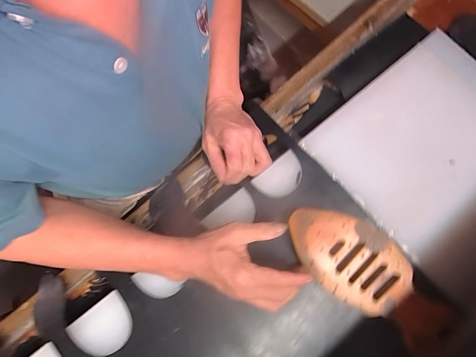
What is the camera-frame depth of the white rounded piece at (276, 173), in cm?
41.3
